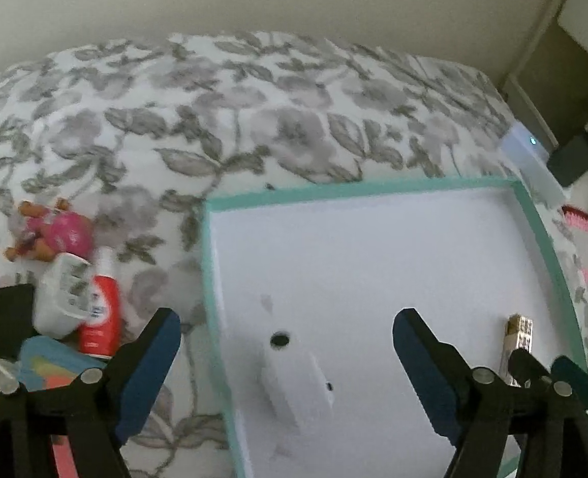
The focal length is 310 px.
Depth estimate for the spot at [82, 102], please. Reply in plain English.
Estimated at 25.3 cm.
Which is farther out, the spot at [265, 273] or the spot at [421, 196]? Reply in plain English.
It's the spot at [421, 196].
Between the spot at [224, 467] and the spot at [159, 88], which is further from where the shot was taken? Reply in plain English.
I think the spot at [159, 88].
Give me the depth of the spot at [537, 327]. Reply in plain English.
The spot at [537, 327] sits about 20.6 cm away.
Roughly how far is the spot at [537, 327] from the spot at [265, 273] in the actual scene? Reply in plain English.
Around 24.1 cm, point to point.
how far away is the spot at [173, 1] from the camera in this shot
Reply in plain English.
I'd estimate 30.9 cm.
